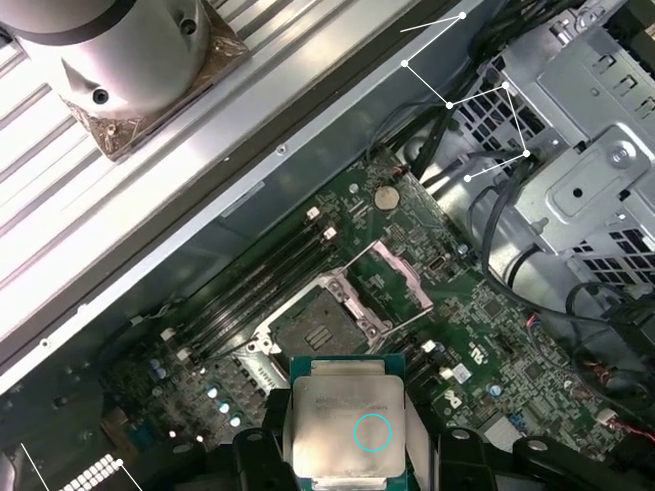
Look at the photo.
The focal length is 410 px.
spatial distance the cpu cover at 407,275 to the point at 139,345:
0.22 meters
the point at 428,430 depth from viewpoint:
0.12 meters
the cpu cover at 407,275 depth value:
0.32 meters
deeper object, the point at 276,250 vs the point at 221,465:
the point at 276,250
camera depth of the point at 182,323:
0.33 meters
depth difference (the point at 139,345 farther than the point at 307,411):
0.17 meters
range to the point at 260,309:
0.32 meters
